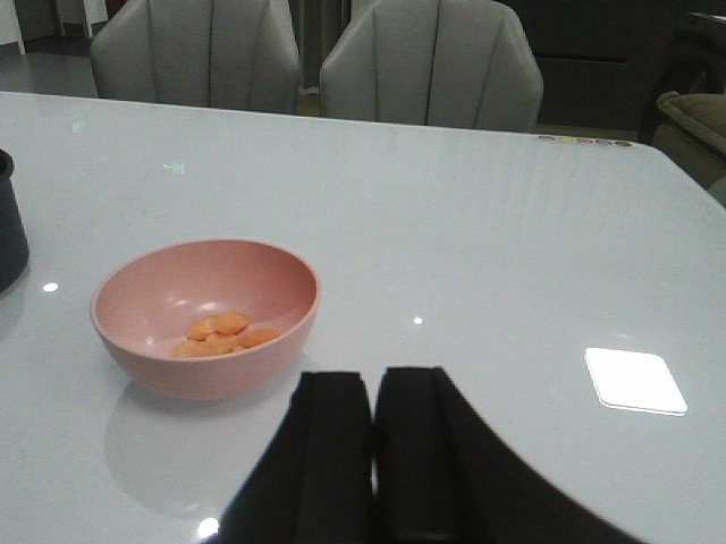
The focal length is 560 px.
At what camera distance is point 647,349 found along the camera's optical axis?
0.412 meters

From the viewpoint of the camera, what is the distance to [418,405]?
10.5 cm

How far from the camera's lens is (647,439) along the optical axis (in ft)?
1.105

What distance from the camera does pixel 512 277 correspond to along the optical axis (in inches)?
19.44

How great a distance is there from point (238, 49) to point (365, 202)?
885 millimetres

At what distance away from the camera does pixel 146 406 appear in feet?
1.106

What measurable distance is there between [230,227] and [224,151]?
0.223 metres

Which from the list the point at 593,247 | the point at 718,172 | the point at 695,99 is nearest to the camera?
the point at 593,247

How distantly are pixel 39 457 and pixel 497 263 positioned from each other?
1.244ft

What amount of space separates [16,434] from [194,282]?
136 millimetres

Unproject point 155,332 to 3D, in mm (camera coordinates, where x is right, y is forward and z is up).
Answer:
(-135, 372, -49)

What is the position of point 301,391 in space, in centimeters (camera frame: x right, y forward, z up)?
(-1.2, 11.2, -2.7)

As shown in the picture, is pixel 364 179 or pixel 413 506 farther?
pixel 364 179

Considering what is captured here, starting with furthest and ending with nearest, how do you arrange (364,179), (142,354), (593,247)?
(364,179) > (593,247) > (142,354)

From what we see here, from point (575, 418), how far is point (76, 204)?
1.649ft

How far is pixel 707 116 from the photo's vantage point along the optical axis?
4.543ft

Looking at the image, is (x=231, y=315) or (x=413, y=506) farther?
(x=231, y=315)

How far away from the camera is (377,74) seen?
127.5cm

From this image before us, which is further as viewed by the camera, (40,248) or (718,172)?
(718,172)

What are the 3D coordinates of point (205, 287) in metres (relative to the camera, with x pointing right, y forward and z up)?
(-0.109, 0.395, -0.020)

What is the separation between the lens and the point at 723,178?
4.196ft

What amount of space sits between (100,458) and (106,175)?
1.405ft

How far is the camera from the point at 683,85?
5.996 feet
